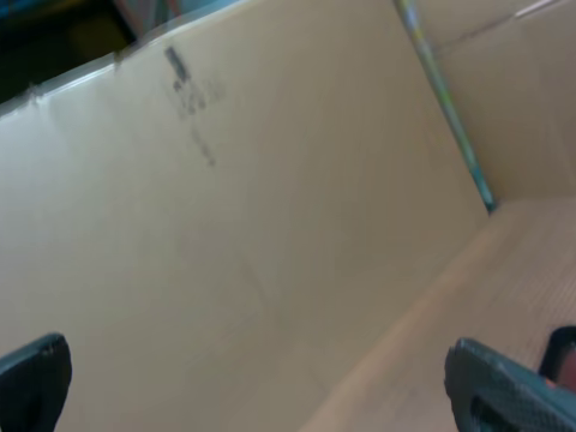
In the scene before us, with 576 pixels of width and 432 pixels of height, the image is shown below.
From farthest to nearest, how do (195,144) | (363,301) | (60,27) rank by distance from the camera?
(60,27), (363,301), (195,144)

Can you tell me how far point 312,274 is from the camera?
822 mm

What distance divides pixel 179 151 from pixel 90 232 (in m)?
0.21

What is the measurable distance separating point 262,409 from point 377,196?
1.713 feet

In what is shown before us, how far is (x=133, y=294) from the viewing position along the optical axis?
2.115 feet

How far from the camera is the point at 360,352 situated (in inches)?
34.07

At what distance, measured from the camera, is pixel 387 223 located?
36.67 inches

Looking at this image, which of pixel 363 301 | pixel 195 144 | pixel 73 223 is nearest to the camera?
pixel 73 223

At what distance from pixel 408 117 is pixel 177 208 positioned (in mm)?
623

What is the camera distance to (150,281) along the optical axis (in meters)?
0.66

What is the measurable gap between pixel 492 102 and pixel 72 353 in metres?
1.07

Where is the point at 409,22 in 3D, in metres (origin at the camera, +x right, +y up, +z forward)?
(0.309, 0.494, 1.014)

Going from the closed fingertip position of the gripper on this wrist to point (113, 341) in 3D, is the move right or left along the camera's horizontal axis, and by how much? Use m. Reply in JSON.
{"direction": "left", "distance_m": 0.282}

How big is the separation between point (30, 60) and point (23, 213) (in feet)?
9.32

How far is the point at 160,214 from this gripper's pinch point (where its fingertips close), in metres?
0.62

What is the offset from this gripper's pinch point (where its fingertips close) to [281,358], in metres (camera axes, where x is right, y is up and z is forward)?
(-0.006, -0.248, 0.677)

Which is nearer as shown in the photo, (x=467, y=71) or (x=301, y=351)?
(x=301, y=351)

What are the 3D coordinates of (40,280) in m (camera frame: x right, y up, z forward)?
(-0.386, -0.100, 0.578)

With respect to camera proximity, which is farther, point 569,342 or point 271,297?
point 271,297

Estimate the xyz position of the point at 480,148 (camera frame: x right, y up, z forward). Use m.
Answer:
(0.522, 0.184, 1.096)

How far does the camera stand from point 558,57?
0.86m

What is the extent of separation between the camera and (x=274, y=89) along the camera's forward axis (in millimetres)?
804

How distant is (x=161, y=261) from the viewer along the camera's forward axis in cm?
67.1

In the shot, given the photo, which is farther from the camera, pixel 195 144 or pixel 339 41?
pixel 339 41

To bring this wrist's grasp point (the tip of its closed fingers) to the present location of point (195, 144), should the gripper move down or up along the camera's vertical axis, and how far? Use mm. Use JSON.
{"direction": "up", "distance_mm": 167}

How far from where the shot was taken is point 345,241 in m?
0.87

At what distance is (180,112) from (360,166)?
42.0 cm
